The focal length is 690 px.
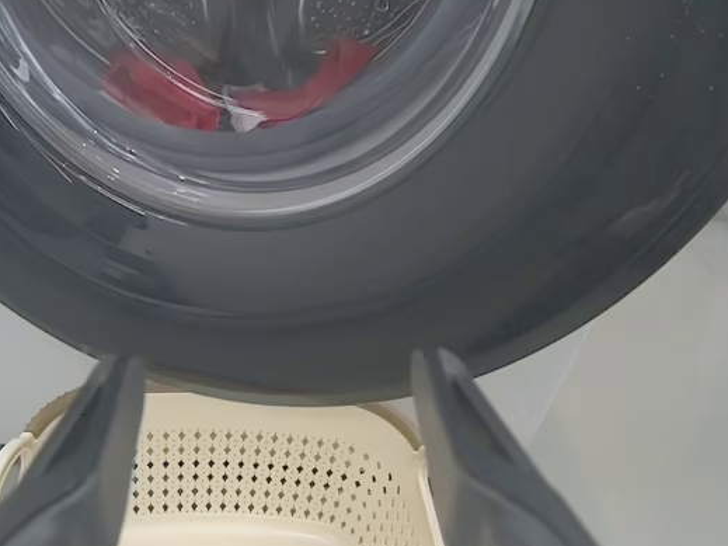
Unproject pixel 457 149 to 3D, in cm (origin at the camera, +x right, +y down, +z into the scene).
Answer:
(4.8, -6.4, 37.2)

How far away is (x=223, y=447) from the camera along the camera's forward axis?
503 mm

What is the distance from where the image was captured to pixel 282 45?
1.326 ft

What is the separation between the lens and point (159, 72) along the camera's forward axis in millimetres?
399

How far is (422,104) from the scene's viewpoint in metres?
0.390

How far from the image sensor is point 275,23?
39.9cm

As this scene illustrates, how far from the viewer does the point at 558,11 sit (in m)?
0.334

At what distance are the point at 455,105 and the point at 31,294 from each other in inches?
9.72

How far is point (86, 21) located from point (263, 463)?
32.8 centimetres

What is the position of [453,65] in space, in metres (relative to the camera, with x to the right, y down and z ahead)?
(0.047, -0.110, 0.380)

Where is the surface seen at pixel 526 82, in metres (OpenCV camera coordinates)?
(0.078, -0.092, 0.351)

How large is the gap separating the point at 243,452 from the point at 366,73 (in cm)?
28.7

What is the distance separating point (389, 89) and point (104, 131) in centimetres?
16.3

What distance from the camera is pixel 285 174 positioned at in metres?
0.403

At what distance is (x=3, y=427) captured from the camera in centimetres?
49.0

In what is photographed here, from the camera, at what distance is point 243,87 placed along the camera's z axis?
0.410m
